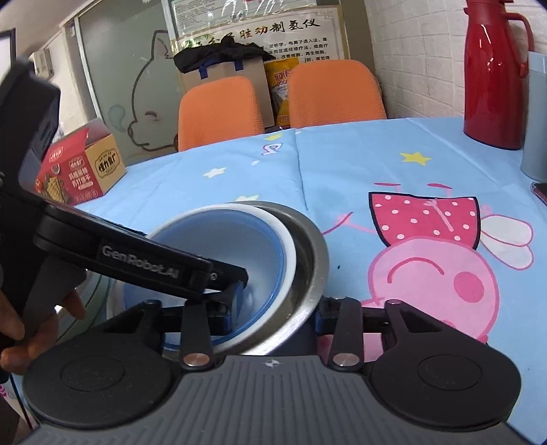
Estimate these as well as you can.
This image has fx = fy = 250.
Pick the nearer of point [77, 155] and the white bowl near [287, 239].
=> That would be the white bowl near [287, 239].
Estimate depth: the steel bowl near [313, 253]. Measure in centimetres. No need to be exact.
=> I'd estimate 12 cm.
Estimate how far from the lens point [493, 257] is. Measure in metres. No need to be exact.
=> Somewhere near 0.15 m.
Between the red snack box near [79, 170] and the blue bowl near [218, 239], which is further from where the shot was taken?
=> The red snack box, I'd say.
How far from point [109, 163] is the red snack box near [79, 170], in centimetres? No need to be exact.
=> The distance is about 8 cm.
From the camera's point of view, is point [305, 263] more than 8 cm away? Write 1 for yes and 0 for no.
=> 1
